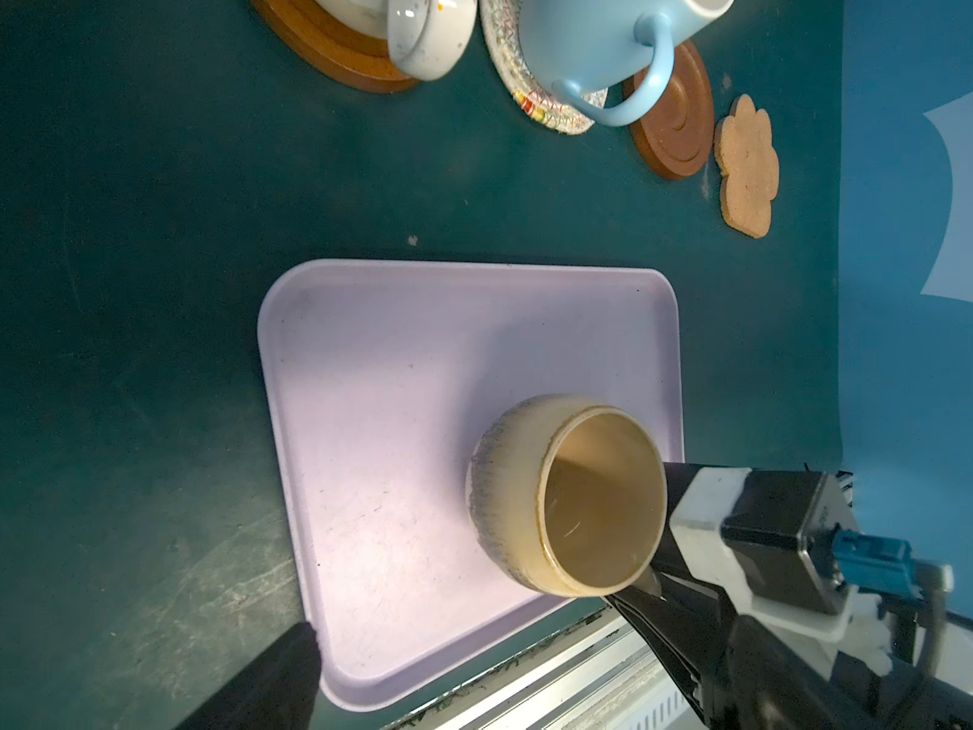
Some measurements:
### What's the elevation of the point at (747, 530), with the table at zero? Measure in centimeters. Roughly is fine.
17 centimetres

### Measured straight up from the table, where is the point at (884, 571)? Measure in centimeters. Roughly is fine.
20 centimetres

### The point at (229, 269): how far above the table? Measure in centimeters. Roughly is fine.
0 centimetres

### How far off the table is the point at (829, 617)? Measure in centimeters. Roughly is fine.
18 centimetres

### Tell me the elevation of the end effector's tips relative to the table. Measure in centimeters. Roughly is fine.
15 centimetres

